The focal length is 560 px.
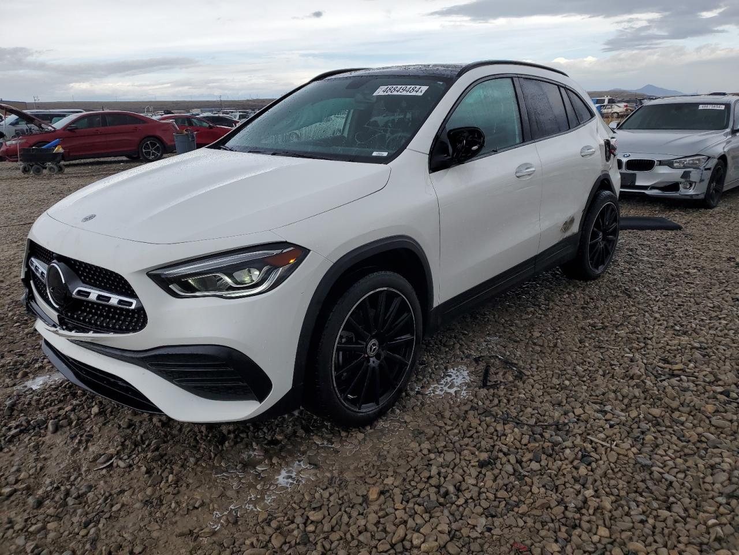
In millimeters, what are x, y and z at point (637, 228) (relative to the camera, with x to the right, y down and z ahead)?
(3392, -626, 7141)

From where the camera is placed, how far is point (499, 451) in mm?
2783

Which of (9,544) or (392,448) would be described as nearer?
(9,544)

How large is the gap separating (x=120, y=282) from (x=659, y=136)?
832cm

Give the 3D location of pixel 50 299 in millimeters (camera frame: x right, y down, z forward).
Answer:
(-1504, 102, 2656)

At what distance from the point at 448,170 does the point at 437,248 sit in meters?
0.44

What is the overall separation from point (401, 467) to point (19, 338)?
119 inches

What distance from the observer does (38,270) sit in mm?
2775

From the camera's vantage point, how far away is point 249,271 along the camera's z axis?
7.47 feet

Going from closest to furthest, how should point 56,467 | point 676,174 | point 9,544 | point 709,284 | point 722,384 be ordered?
point 9,544 < point 56,467 < point 722,384 < point 709,284 < point 676,174

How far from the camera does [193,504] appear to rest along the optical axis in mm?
2441

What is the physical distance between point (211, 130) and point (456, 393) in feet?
57.6

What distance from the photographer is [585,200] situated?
4.55m

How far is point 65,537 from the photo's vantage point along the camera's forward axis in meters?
2.29

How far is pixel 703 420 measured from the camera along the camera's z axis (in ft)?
9.90

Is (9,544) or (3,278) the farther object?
(3,278)

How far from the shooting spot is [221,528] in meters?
2.33

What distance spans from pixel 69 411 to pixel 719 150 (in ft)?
28.3

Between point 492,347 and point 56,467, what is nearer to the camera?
point 56,467

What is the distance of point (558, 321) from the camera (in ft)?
14.1

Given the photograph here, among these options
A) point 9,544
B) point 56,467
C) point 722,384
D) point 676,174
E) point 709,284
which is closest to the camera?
point 9,544

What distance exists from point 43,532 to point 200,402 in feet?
2.69

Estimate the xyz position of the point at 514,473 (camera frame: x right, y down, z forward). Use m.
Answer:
(0.68, 0.91, 2.63)
